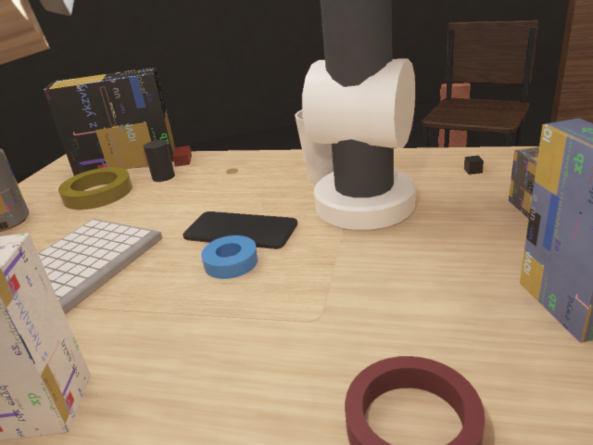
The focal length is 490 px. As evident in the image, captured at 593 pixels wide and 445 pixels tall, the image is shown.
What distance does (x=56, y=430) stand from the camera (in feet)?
1.352

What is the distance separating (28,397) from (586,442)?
42.6 cm

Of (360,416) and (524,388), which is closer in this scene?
(360,416)

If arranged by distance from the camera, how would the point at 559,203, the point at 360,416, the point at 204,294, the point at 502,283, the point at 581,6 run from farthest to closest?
1. the point at 581,6
2. the point at 204,294
3. the point at 502,283
4. the point at 559,203
5. the point at 360,416

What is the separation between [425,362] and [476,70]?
247.1 cm

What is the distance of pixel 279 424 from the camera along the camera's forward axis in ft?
1.310

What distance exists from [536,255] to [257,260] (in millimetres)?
309

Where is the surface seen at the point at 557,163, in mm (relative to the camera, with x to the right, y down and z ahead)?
(225, -51, 424)

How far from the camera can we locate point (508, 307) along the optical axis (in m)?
0.490

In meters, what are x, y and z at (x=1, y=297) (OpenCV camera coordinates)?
(-0.207, 0.052, 0.344)

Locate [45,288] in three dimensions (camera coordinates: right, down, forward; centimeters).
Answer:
(-20.7, 5.5, 40.5)

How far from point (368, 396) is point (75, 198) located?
590 mm

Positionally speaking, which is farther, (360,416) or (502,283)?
(502,283)

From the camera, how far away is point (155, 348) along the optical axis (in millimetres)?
493

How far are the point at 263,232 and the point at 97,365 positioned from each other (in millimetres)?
262

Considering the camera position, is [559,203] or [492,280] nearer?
[559,203]

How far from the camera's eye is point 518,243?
584 mm

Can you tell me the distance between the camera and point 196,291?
0.567 meters

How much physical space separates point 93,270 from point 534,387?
0.490m

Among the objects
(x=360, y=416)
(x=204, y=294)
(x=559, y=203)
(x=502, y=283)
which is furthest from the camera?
(x=204, y=294)

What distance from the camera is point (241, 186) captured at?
0.805 metres

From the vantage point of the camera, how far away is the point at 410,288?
20.93 inches

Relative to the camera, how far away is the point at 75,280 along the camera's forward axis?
0.583m
